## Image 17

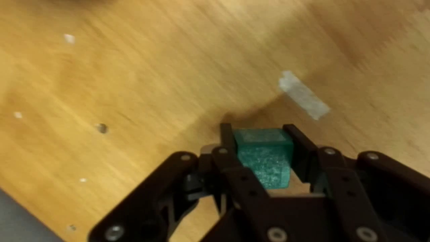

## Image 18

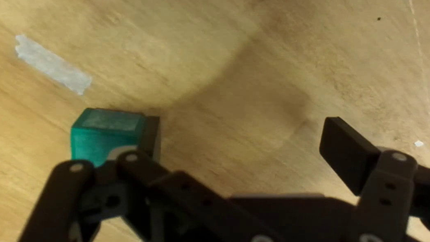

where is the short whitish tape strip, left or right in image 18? left
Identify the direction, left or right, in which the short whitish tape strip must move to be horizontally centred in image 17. left
